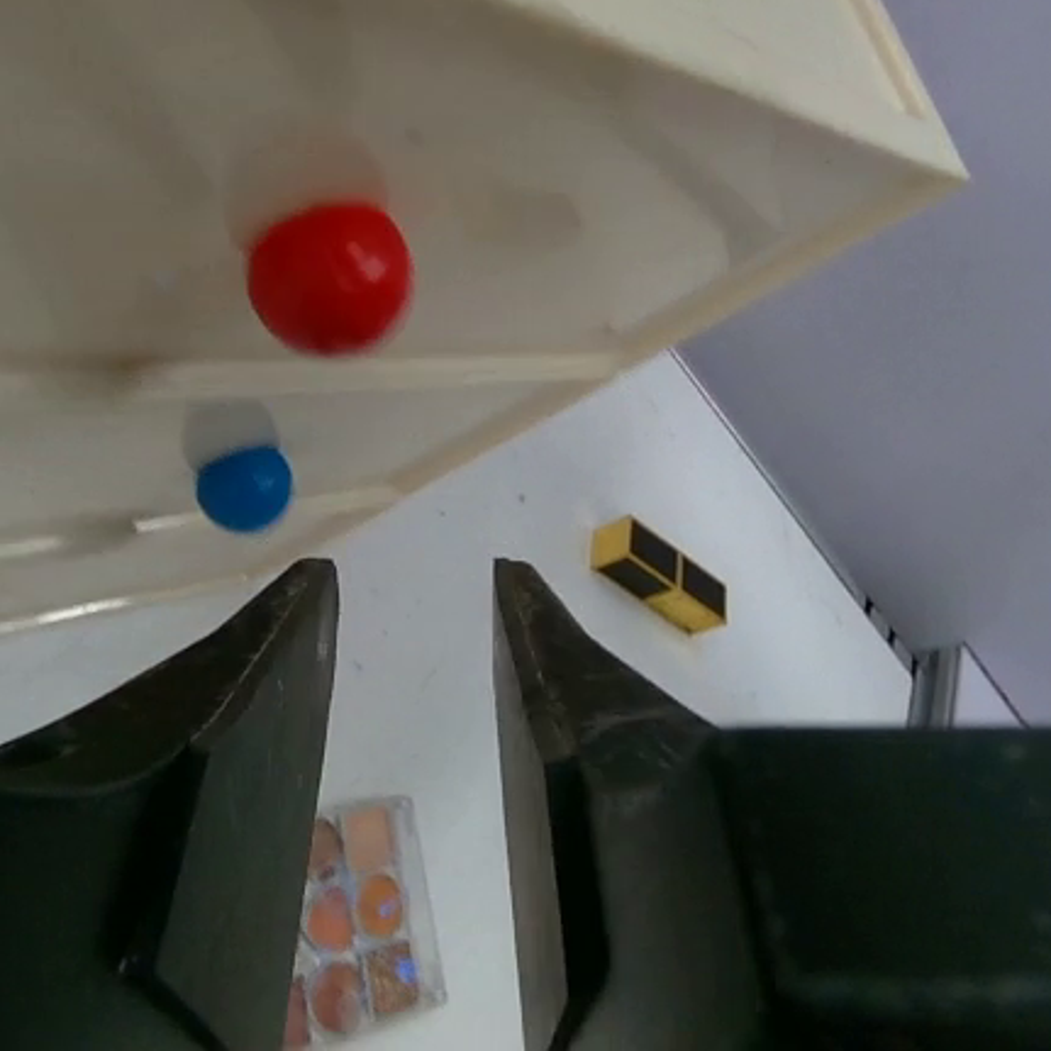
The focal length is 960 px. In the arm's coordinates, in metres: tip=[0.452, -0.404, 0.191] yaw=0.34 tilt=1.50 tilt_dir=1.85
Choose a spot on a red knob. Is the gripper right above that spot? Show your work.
Red knob: at (330, 276)
Going straight down, the gripper lands at: (38, 796)
Gap right in the image ≈ -0.042 m (measured parallel to the ground, though from here the point appears right of the landing spot)
Gap up in the image ≈ 0.008 m
Image right, in the arm's axes = (cos(yaw), sin(yaw)) = (cos(0.34), sin(0.34)) = (0.943, 0.333)
Image up, in the arm's axes = (-sin(yaw), cos(yaw)) = (-0.333, 0.943)
Move = gap right × image right + gap up × image up = -0.042 × (0.943, 0.333) + 0.008 × (-0.333, 0.943) = (-0.042, -0.006) m
Target = tip + move = (0.452, -0.404) + (-0.042, -0.006) = (0.410, -0.410) m
Length of the move = √((-0.042)² + (-0.006)²) = 0.042 m
Lined up (within 0.02 m)? 0.042 ≥ 0.02, so no
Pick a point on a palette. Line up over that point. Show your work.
Palette: at (354, 942)
Going straight down, the gripper lands at: (38, 796)
Gap right in the image ≈ 0.105 m
Gap up in the image ≈ -0.025 m
Image right, in the arm's axes = (cos(yaw), sin(yaw)) = (cos(0.34), sin(0.34)) = (0.943, 0.333)
Image up, in the arm's axes = (-sin(yaw), cos(yaw)) = (-0.333, 0.943)
Move = gap right × image right + gap up × image up = 0.105 × (0.943, 0.333) + (-0.025) × (-0.333, 0.943) = (0.107, 0.011) m
Target = tip + move = (0.452, -0.404) + (0.107, 0.011) = (0.559, -0.393) m
Length of the move = √(0.107² + 0.011²) = 0.108 m
Lined up before the move (within 0.02 m)? 0.108 ≥ 0.02, so no
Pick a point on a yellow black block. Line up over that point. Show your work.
Yellow black block: at (659, 574)
Going straight down, the gripper lands at: (38, 796)
Gap right in the image ≈ 0.246 m
Gap up in the image ≈ 0.142 m
Image right, in the arm's axes = (cos(yaw), sin(yaw)) = (cos(0.34), sin(0.34)) = (0.943, 0.333)
Image up, in the arm's axes = (-sin(yaw), cos(yaw)) = (-0.333, 0.943)
Move = gap right × image right + gap up × image up = 0.246 × (0.943, 0.333) + 0.142 × (-0.333, 0.943) = (0.185, 0.216) m
Target = tip + move = (0.452, -0.404) + (0.185, 0.216) = (0.637, -0.188) m
Length of the move = √(0.185² + 0.216²) = 0.284 m
Lined up before the move (within 0.02 m)? 0.284 ≥ 0.02, so no
